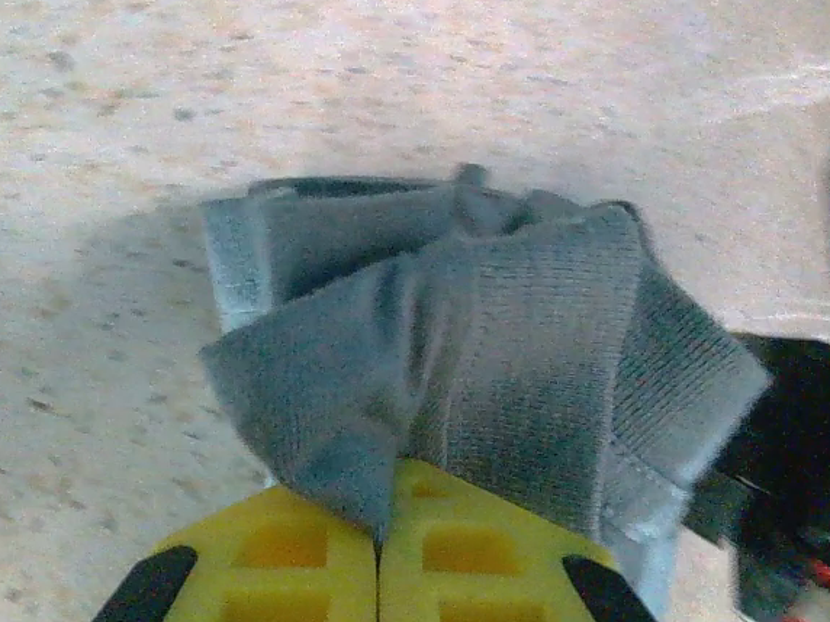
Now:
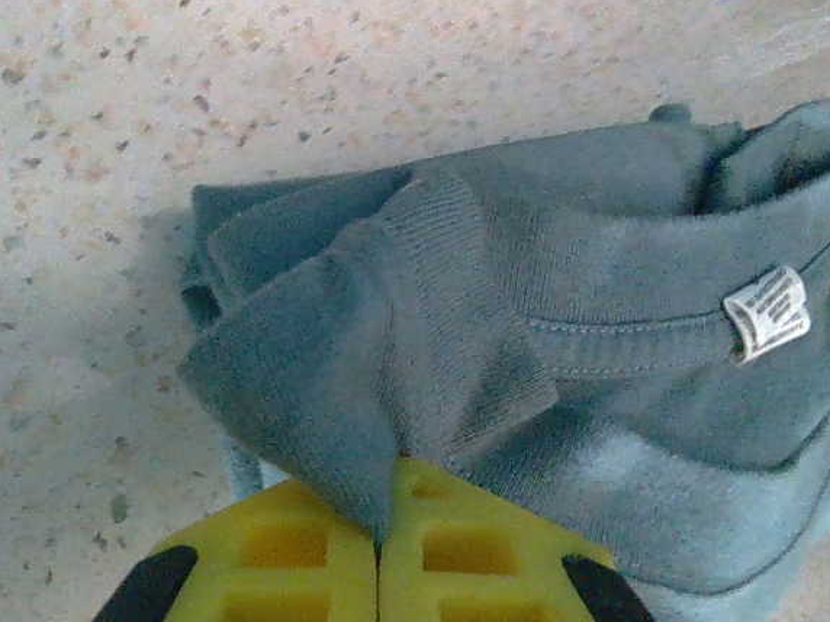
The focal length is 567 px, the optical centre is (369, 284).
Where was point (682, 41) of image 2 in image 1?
[633, 74]
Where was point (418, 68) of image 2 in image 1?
[332, 59]
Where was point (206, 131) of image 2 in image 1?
[63, 93]
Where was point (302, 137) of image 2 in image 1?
[182, 115]
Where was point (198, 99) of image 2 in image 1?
[56, 56]
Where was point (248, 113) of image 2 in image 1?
[119, 80]
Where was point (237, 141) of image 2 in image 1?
[100, 109]
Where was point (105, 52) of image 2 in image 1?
out of view
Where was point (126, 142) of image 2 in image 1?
out of view
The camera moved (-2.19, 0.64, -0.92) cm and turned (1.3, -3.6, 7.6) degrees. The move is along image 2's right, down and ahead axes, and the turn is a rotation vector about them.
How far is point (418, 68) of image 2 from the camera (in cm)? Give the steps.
In image 1: (332, 59)
Lens distortion: small
With the camera's turn undone = (332, 59) rotated by (-1.3, 3.6, -7.6) degrees = (340, 79)
Shift in x = 340 - 418 = -78 px
Pixels from centre = 340 - 369 = -29 px
Depth = (focal length · move right - pixels from centre · move ahead) / shift = (567 · (-2.19) - (-29) · (-0.92)) / (-78) = (-1241.73 - 26.68) / (-78) = -1268.41 / (-78) = 16.3 cm
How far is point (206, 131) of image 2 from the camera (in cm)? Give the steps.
In image 1: (63, 93)
Lens distortion: small
With the camera's turn undone = (63, 93) rotated by (-1.3, 3.6, -7.6) degrees = (89, 151)
Shift in x = 89 - 206 = -117 px
Pixels from centre = 89 - 369 = -280 px
Depth = (focal length · move right - pixels from centre · move ahead) / shift = (567 · (-2.19) - (-280) · (-0.92)) / (-117) = (-1241.73 - 257.6) / (-117) = -1499.33 / (-117) = 12.8 cm
